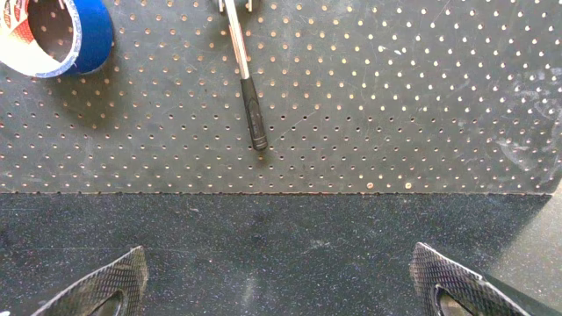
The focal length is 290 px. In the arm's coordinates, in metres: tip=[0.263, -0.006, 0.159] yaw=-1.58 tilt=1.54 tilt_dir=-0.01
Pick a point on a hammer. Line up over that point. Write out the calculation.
Hammer: at (243, 75)
Going straight down, the gripper lands: below the picture
Offset right in the picture ≈ -0.042 m
Offset up in the picture ≈ 0.235 m
Picture right, in the arm's axes = (cos(yaw), sin(yaw)) = (cos(-1.58), sin(-1.58)) = (-0.009, -1.000)
Picture up, in the arm's axes = (-sin(yaw), cos(yaw)) = (1.000, -0.009)
Move = offset right × picture right + offset up × picture up = -0.042 × (-0.009, -1.000) + 0.235 × (1.000, -0.009) = (0.235, 0.040) m
Target = tip + move = (0.263, -0.006) + (0.235, 0.040) = (0.498, 0.034) m
Distance to move = √(0.235² + 0.040²) = 0.238 m
Lined up already (within 0.02 m)? 0.238 ≥ 0.02, so no
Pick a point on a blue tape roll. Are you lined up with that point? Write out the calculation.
Blue tape roll: at (54, 35)
Going straight down, the gripper lands: below the picture
Offset right in the picture ≈ -0.237 m
Offset up in the picture ≈ 0.244 m
Picture right, in the arm's axes = (cos(yaw), sin(yaw)) = (cos(-1.58), sin(-1.58)) = (-0.009, -1.000)
Picture up, in the arm's axes = (-sin(yaw), cos(yaw)) = (1.000, -0.009)
Move = offset right × picture right + offset up × picture up = -0.237 × (-0.009, -1.000) + 0.244 × (1.000, -0.009) = (0.246, 0.235) m
Target = tip + move = (0.263, -0.006) + (0.246, 0.235) = (0.509, 0.229) m
Distance to move = √(0.246² + 0.235²) = 0.340 m
Lined up (within 0.02 m)? 0.340 ≥ 0.02, so no
